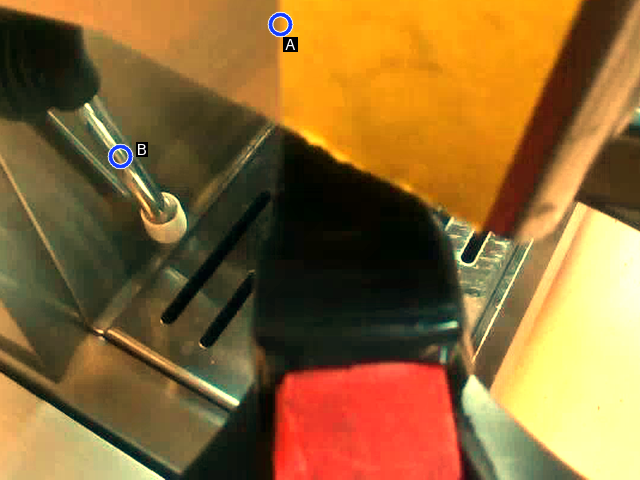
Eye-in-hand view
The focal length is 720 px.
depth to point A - 6.8 cm.
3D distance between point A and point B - 15.0 cm.
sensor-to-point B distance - 20.8 cm.
